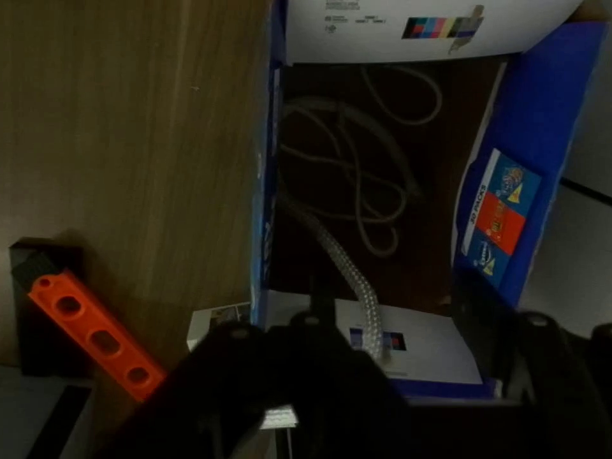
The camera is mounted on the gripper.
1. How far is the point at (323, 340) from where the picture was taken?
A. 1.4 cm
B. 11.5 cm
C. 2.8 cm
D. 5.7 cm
B.
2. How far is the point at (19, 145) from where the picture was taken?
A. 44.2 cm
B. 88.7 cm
A.
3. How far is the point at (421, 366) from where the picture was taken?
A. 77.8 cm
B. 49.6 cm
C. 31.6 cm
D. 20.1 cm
C.
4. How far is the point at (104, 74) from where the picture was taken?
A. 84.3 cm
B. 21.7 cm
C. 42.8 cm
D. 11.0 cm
C.
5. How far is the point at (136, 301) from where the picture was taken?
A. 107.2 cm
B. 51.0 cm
B.
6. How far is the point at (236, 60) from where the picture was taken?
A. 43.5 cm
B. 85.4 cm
A.
